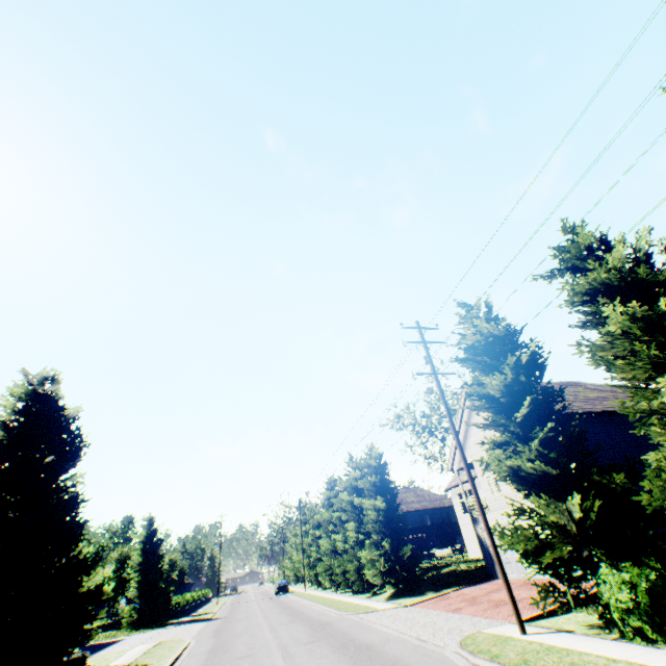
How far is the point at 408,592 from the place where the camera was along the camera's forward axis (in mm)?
23578

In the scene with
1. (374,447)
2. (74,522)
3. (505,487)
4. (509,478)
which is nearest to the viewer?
(509,478)

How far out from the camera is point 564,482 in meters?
11.1

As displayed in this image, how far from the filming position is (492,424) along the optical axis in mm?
13398

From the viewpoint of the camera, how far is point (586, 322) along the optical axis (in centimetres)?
1009

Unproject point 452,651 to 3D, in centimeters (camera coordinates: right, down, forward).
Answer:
(351, 939, 980)

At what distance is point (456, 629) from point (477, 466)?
12.0 meters

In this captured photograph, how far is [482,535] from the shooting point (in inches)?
878

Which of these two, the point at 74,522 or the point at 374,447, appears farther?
the point at 374,447

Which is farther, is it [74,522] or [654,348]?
[74,522]

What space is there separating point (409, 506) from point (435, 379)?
5224 cm

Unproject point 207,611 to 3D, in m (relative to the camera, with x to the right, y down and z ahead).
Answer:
(-14.39, 31.95, 38.22)

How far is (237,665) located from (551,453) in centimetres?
1370

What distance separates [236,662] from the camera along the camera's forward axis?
504 inches

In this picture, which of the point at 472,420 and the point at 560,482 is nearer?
the point at 560,482

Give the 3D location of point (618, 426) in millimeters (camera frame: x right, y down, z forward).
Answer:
(15454, 5039, 18016)

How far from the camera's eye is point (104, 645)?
23.8 meters

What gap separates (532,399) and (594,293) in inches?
194

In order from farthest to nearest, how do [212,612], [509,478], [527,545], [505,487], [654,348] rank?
[212,612], [505,487], [509,478], [527,545], [654,348]

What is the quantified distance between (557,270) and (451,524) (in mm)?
58485

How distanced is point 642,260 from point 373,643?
15.6 metres

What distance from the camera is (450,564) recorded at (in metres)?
26.8

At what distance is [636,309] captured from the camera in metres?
8.86
